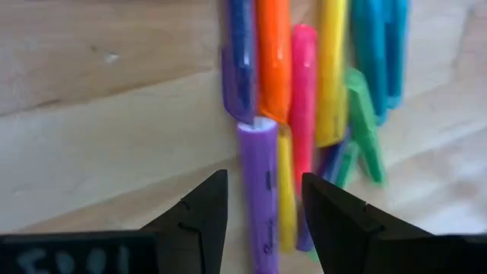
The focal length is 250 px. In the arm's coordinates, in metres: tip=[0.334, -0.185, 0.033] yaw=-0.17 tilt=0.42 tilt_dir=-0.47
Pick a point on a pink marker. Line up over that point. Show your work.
Pink marker: pixel (303, 40)
Where the gripper would land: (262, 175)
Offset right in the picture ≈ 0.023 m
Offset up in the picture ≈ 0.057 m
Picture right, in the arm's axes = (cos(yaw), sin(yaw)) = (cos(-0.17), sin(-0.17)) = (0.986, -0.169)
Picture up, in the arm's axes = (-sin(yaw), cos(yaw)) = (0.169, 0.986)
Move = offset right × picture right + offset up × picture up = 0.023 × (0.986, -0.169) + 0.057 × (0.169, 0.986) = (0.032, 0.052) m
Target = tip + move = (0.334, -0.185) + (0.032, 0.052) = (0.366, -0.133) m
Distance to move = √(0.032² + 0.052²) = 0.061 m
Lined up before the move (within 0.02 m)? 0.061 ≥ 0.02, so no
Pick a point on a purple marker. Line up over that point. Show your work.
Purple marker: pixel (257, 135)
Where the gripper would land: (262, 175)
Offset right in the picture ≈ -0.002 m
Offset up in the picture ≈ 0.020 m
Picture right, in the arm's axes = (cos(yaw), sin(yaw)) = (cos(-0.17), sin(-0.17)) = (0.986, -0.169)
Picture up, in the arm's axes = (-sin(yaw), cos(yaw)) = (0.169, 0.986)
Move = offset right × picture right + offset up × picture up = -0.002 × (0.986, -0.169) + 0.020 × (0.169, 0.986) = (0.001, 0.020) m
Target = tip + move = (0.334, -0.185) + (0.001, 0.020) = (0.335, -0.165) m
Distance to move = √(0.001² + 0.020²) = 0.02002 m
Lined up before the move (within 0.02 m)? 0.02002 ≥ 0.02, so no
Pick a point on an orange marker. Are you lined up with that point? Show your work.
Orange marker: pixel (272, 71)
Where the gripper would land: (262, 175)
Offset right in the picture ≈ 0.007 m
Offset up in the picture ≈ 0.046 m
Picture right, in the arm's axes = (cos(yaw), sin(yaw)) = (cos(-0.17), sin(-0.17)) = (0.986, -0.169)
Picture up, in the arm's axes = (-sin(yaw), cos(yaw)) = (0.169, 0.986)
Move = offset right × picture right + offset up × picture up = 0.007 × (0.986, -0.169) + 0.046 × (0.169, 0.986) = (0.015, 0.044) m
Target = tip + move = (0.334, -0.185) + (0.015, 0.044) = (0.349, -0.141) m
Distance to move = √(0.015² + 0.044²) = 0.046 m
Lined up (within 0.02 m)? 0.046 ≥ 0.02, so no
